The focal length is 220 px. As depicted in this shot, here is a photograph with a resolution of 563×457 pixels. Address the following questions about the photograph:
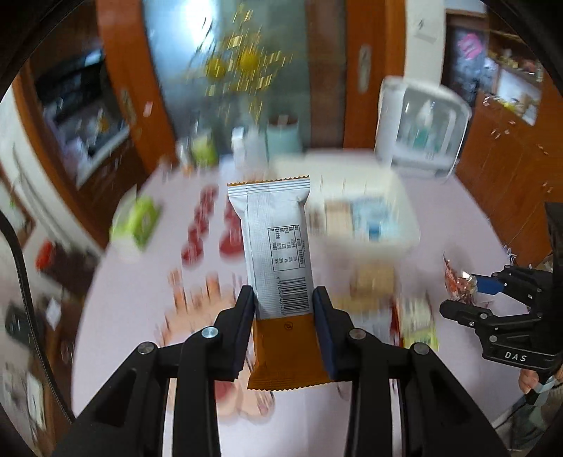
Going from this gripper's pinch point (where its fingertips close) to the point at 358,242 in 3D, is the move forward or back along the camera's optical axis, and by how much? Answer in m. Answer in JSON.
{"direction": "forward", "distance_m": 0.222}

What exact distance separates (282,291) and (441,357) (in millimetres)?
377

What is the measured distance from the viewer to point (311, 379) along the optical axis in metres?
0.09

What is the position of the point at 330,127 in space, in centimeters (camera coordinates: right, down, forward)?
(17.9, -38.8, 67.3)

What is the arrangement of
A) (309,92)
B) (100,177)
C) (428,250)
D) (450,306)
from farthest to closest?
1. (100,177)
2. (309,92)
3. (428,250)
4. (450,306)

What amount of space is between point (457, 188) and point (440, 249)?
32.6 centimetres

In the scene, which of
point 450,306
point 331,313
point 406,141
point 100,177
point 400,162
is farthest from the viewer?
point 100,177

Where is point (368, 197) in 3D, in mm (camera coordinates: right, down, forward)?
(206, -93, 464)

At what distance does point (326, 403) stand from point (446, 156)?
2.295ft

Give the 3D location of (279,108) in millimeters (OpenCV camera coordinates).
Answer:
(-1, -425, 616)

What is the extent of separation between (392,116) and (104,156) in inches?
66.71

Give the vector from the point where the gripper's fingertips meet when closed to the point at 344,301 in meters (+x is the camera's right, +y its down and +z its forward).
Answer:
(0.106, 0.069, 0.203)

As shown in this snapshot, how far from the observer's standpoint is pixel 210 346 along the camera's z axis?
71mm

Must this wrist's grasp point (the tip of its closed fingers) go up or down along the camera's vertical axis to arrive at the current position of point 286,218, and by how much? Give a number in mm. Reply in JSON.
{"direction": "up", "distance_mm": 46}

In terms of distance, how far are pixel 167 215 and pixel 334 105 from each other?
62.5 centimetres

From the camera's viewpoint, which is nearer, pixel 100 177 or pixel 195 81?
pixel 195 81

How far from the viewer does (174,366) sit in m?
0.06

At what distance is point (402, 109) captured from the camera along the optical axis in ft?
1.36

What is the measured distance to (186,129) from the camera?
643 millimetres

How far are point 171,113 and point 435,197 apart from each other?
0.89 meters

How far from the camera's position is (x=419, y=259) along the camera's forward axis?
1.305ft

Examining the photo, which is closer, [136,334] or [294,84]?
[136,334]

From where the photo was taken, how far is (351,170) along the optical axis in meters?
0.51

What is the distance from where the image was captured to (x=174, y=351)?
69 mm

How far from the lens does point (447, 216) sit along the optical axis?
46.9 centimetres

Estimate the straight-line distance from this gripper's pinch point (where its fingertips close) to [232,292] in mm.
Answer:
283

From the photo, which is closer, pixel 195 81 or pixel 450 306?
pixel 450 306
